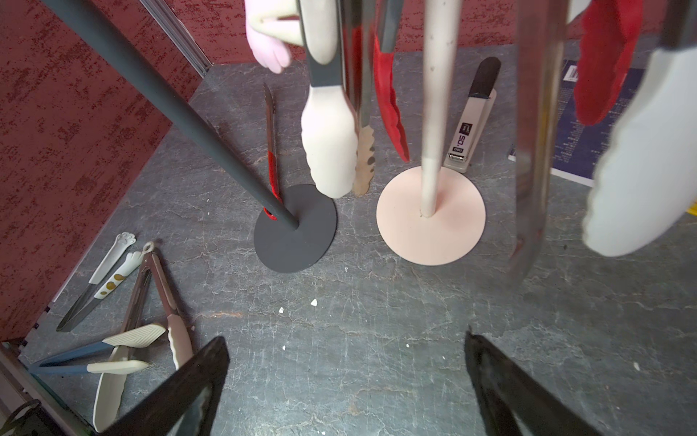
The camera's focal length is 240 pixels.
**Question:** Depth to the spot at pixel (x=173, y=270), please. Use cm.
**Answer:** 41.8

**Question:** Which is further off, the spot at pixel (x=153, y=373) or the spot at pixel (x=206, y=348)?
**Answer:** spot at pixel (x=153, y=373)

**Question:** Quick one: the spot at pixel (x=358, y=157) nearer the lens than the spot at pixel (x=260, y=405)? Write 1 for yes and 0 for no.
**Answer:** 1

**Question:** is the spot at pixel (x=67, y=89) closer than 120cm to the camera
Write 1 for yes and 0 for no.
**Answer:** 1

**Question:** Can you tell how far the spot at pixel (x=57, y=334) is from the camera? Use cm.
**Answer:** 43.0

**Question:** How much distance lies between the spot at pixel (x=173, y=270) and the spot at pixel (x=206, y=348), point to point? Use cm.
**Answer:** 41.6

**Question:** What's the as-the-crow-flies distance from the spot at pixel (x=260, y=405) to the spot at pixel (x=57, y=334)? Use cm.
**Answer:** 42.4

